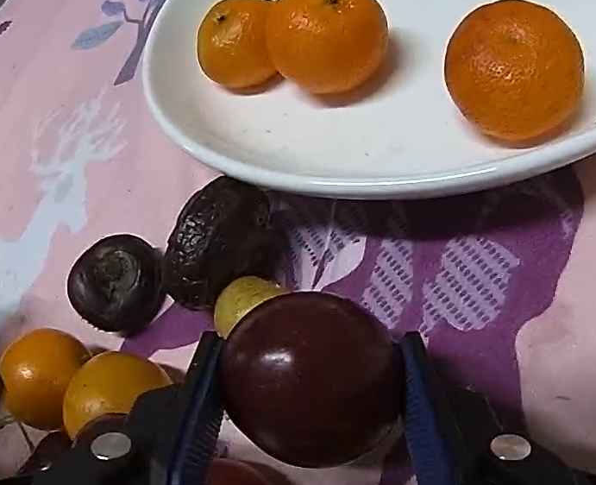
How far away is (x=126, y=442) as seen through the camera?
0.263 feet

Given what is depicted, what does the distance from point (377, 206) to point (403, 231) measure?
0.01 metres

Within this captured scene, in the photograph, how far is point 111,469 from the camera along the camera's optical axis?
2.89 inches

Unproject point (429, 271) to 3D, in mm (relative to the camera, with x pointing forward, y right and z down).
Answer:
(155, 39, 9)

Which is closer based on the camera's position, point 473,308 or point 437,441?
point 437,441

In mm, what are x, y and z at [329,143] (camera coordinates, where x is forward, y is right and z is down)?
(188, 11, -35)

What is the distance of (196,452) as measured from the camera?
86mm

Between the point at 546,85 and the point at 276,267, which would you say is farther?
the point at 276,267

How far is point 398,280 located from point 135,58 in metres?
0.23

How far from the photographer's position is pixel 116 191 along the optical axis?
23.6 centimetres

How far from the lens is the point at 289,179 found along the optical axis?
0.480ft

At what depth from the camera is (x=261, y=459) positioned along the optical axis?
0.483ft

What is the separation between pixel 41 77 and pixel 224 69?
220 mm

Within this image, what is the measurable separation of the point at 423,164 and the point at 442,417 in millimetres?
97

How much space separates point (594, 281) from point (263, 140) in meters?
0.13

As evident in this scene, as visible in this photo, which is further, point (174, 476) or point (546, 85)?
point (546, 85)

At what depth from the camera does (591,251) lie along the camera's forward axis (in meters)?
0.14

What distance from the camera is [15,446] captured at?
0.610 feet

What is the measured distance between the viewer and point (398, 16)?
0.697 feet

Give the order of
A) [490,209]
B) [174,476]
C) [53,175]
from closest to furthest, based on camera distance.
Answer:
[174,476] → [490,209] → [53,175]

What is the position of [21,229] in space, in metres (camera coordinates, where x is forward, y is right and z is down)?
(0.259, -0.149, -0.005)

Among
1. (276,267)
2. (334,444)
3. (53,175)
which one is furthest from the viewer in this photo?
(53,175)

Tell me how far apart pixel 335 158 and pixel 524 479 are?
132 millimetres
